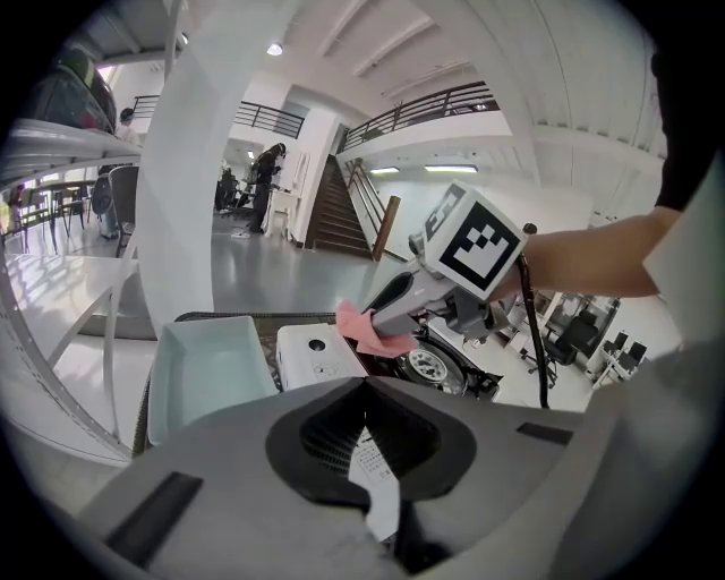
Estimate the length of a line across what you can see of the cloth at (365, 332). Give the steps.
Real size ≈ 10.0 cm
Opposite edges: (335, 314), (402, 354)
Apparent size = √((402 − 335)² + (354 − 314)²) = 78 px
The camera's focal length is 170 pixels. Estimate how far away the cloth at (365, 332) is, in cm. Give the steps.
Distance from the camera = focal length × real size ÷ apparent size = 170 × 10.0 ÷ 78 = 21.8 cm
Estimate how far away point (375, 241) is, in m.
3.24
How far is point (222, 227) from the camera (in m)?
2.28
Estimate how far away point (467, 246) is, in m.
0.11
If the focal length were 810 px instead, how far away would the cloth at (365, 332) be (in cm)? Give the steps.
Distance from the camera = focal length × real size ÷ apparent size = 810 × 10.0 ÷ 78 = 103.8 cm
